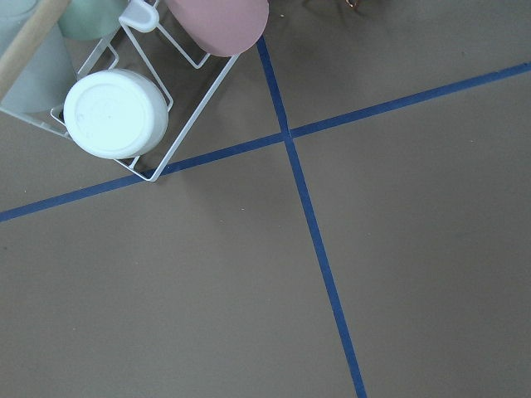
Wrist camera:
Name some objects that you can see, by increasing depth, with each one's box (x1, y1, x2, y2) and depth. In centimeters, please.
1. wooden stick: [0, 0, 71, 100]; 24.7 cm
2. white cup: [64, 69, 168, 159]; 25.9 cm
3. white dish rack: [0, 0, 239, 182]; 26.4 cm
4. green cup: [59, 0, 128, 41]; 30.4 cm
5. pink cup: [165, 0, 269, 56]; 31.5 cm

